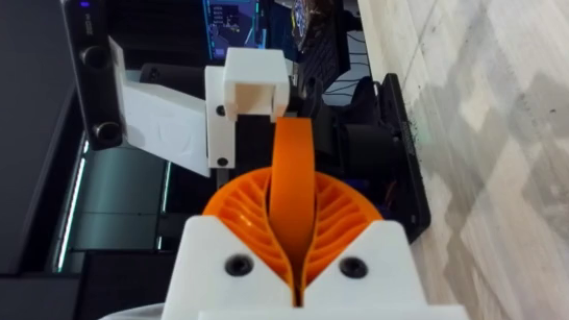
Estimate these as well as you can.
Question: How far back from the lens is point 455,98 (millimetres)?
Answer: 333 mm.

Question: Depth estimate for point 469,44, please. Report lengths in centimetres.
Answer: 31.6 cm.

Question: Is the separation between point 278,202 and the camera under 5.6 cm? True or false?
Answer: False.

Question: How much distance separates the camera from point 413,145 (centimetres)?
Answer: 40.6 cm.

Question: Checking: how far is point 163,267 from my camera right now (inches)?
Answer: 61.8 in.

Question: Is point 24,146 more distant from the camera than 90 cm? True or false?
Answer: True.

